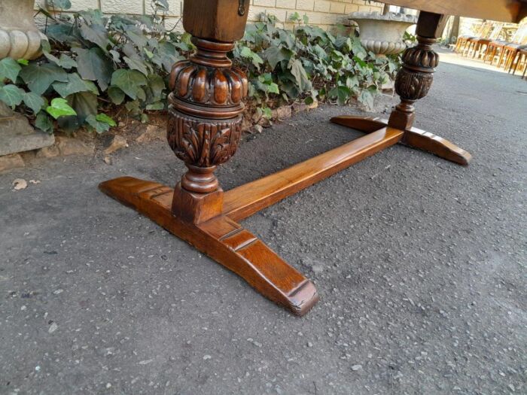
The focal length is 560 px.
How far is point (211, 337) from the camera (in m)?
1.288
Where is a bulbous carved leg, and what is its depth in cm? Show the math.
Position in the image: (205, 125)
Opposite edges: (196, 221), (211, 41)
Size in the image = sqrt((211 - 196)**2 + (221 - 41)**2) = 181 px
Physical size ~ 44.7 cm
Depth = focal length * physical size / size in the image = 560 * 44.7 / 181 = 138.3 cm
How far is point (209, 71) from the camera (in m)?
1.352
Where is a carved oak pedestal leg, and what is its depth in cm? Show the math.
Position in the image: (414, 92)
Opposite edges: (409, 146), (423, 12)
Size in the image = sqrt((423 - 409)**2 + (146 - 12)**2) = 135 px
Physical size ~ 58.2 cm
Depth = focal length * physical size / size in the image = 560 * 58.2 / 135 = 241.4 cm
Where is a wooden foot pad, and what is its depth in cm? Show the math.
Position in the image: (220, 244)
Opposite edges: (110, 180), (316, 300)
Size in the image = sqrt((316 - 110)**2 + (300 - 180)**2) = 238 px
Physical size ~ 62.6 cm
Depth = focal length * physical size / size in the image = 560 * 62.6 / 238 = 147.3 cm
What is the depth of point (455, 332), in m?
1.387
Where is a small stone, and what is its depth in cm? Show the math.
Position in the image: (74, 147)
Opposite edges: (56, 144), (94, 150)
Size in the image = sqrt((94 - 56)**2 + (150 - 144)**2) = 38 px
Physical size ~ 13.3 cm
Depth = focal length * physical size / size in the image = 560 * 13.3 / 38 = 196.0 cm
